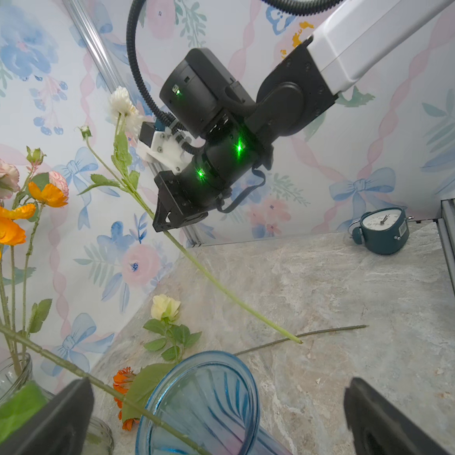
In the image from the wrist camera, what shift lines the gripper up on the blue vase?
Left 1.3 cm and down 13.7 cm
What's the depth to the blue vase?
23.5 cm
